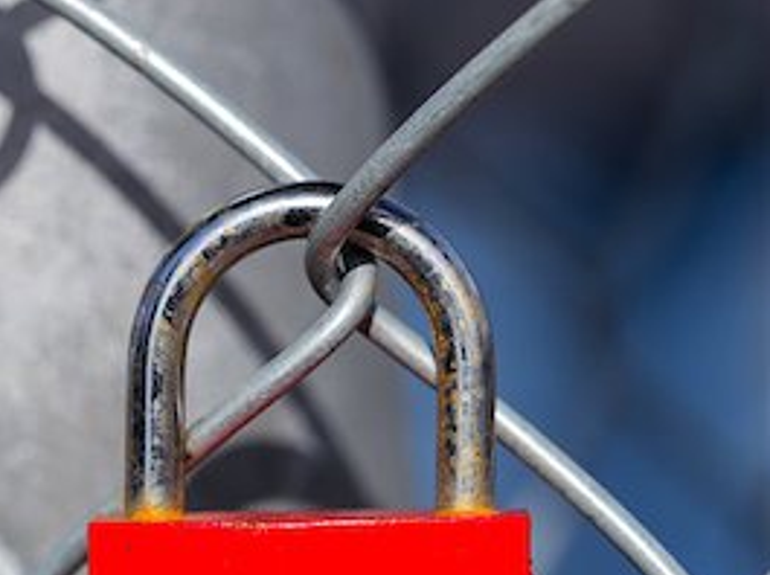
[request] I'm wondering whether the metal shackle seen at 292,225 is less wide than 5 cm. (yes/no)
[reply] Yes.
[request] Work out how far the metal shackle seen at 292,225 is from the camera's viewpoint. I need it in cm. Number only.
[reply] 32.5
